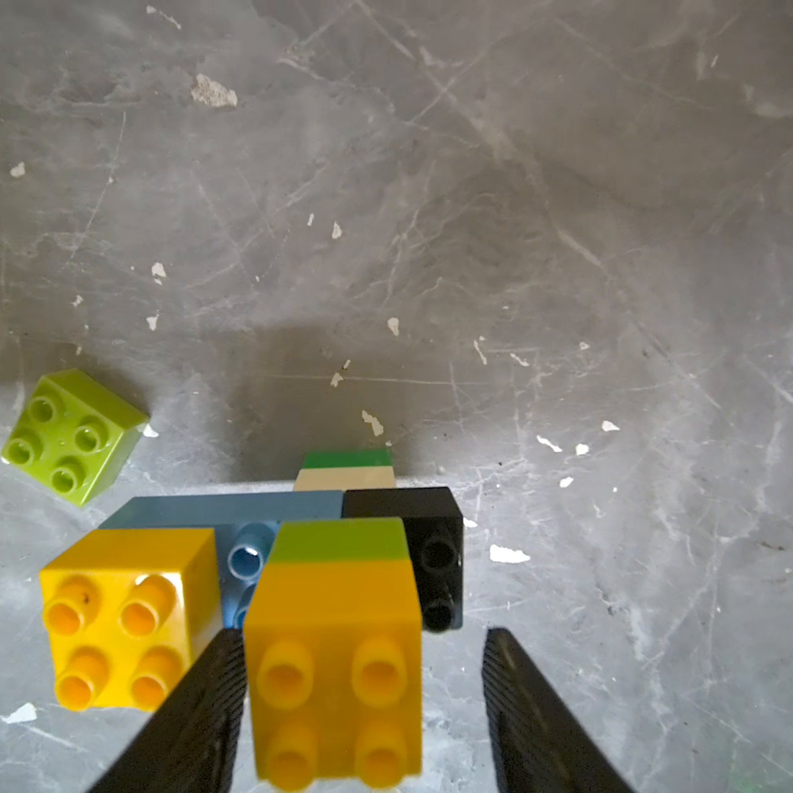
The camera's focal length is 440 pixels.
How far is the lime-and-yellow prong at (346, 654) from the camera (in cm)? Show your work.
True span ~ 3.1 cm
Edges: (246, 659), (421, 652)
Apparent span = sqrt((421 - 246)**2 + (659 - 652)**2) = 175 px
Distance from the camera = focal length * true span / apparent span = 440 * 3.1 / 175 = 7.8 cm
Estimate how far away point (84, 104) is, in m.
0.153
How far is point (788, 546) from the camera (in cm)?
18.4
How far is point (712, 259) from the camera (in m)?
0.165
